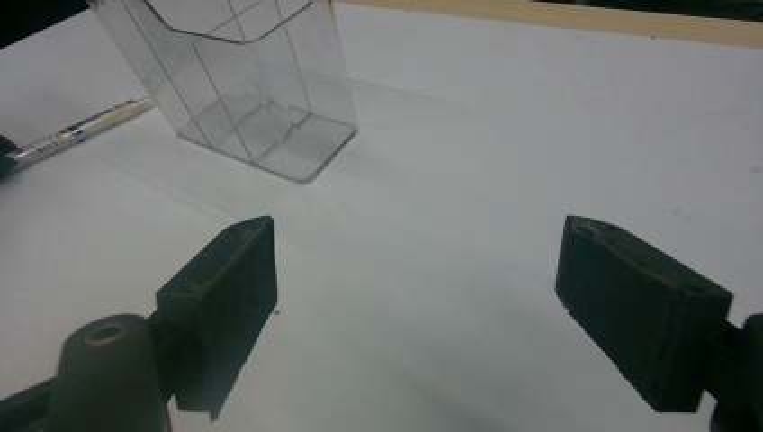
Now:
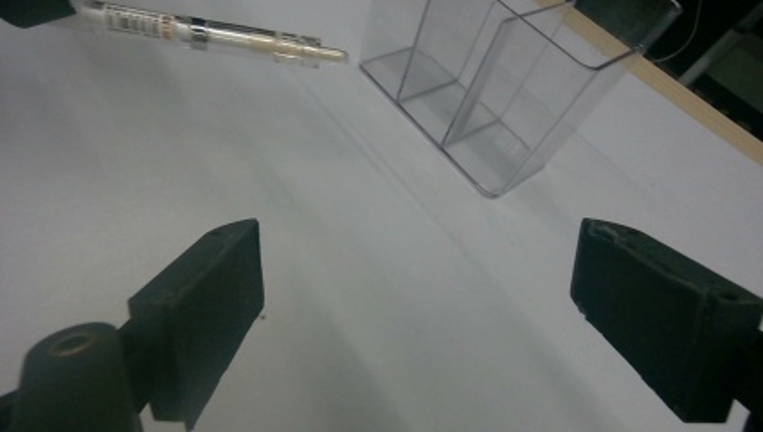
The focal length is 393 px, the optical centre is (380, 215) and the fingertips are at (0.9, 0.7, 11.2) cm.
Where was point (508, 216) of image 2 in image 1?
[326, 191]
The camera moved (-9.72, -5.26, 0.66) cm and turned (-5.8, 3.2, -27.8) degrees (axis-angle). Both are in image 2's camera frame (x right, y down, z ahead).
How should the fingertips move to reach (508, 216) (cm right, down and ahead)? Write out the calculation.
In image 1: (326, 191)
Lens distortion: small
Without the rotation = (326, 191) rotated by (5.8, -3.2, 27.8) degrees = (331, 123)
Parallax in x = 331 − 508 = -177 px
Pixels from centre = 331 − 380 = -49 px
Depth = (focal length × move right − pixels from centre × move ahead) ÷ parallax = (393 × (-9.72) − (-49) × 0.66) ÷ (-177) = (-3819.96 − (-32.34)) ÷ (-177) = -3787.62 ÷ (-177) = 21.4 cm
Right of the camera = (x − centre x) × depth ÷ focal length = (508 − 380) × 21.4 ÷ 393 = 7.0 cm
Down from the camera = (y − centre y) × depth ÷ focal length = (216 − 215) × 21.4 ÷ 393 = 0.1 cm
From the fingertips = (right, down, depth) − fingertips = (7.0, 0.1, 21.4) − (0.9, 0.7, 11.2) = (6.1, -0.6, 10.2) cm
If I closed now, would that point be between the fingertips? no
